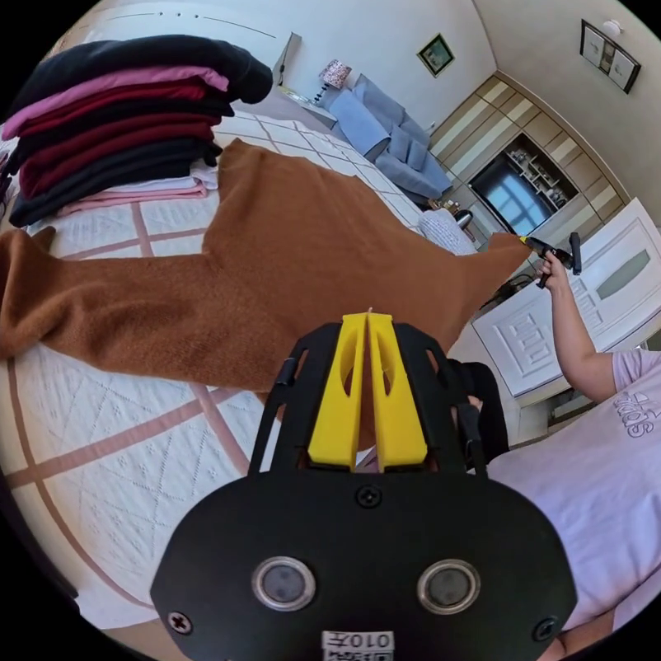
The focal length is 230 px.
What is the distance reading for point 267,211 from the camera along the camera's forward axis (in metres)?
0.364

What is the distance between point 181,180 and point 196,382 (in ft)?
1.029

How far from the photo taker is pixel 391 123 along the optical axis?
219.2 centimetres

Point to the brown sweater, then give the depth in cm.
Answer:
(291, 246), 35.1 cm

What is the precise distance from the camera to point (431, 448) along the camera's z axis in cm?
6.1

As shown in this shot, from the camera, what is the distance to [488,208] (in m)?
3.064

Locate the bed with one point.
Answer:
(85, 443)

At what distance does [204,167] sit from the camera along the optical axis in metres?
0.301

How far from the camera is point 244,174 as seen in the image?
357mm

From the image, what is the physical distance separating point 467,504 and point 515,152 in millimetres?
5055

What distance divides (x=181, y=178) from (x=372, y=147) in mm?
2151

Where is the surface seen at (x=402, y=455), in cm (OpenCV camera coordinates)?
(2.1, 3.8, 6.1)

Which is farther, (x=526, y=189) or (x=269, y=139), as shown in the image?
(x=526, y=189)

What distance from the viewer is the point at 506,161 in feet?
8.530

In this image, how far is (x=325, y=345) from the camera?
102 mm

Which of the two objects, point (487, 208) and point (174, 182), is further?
point (487, 208)

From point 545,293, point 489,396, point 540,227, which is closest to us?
point 489,396

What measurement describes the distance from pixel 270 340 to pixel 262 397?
58 mm

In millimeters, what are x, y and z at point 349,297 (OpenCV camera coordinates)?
(30, -52, 366)
